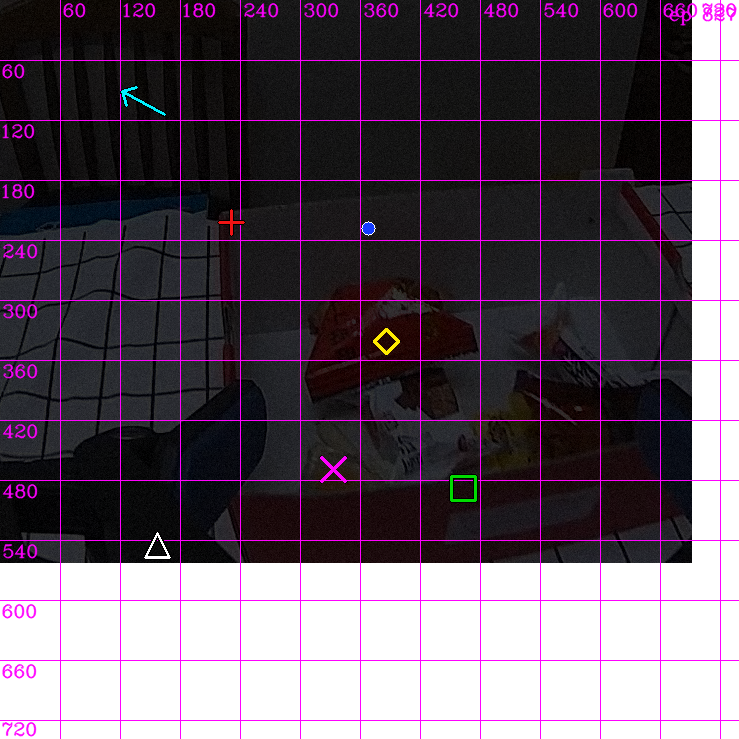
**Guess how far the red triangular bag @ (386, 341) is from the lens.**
I'd say 435 mm.

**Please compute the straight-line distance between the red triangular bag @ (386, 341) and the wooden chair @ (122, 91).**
About 881 mm.

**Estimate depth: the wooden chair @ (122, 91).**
It's about 1146 mm away.

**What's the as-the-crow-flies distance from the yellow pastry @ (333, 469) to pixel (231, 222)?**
It comes to 163 mm.

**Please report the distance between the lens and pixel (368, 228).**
That's 471 mm.

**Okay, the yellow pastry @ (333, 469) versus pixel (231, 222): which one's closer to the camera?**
Pretty sure it's the yellow pastry @ (333, 469).

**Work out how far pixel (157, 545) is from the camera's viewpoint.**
The depth is 76 mm.

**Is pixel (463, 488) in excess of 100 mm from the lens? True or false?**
True.

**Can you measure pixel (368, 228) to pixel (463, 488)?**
That's roughly 207 mm.

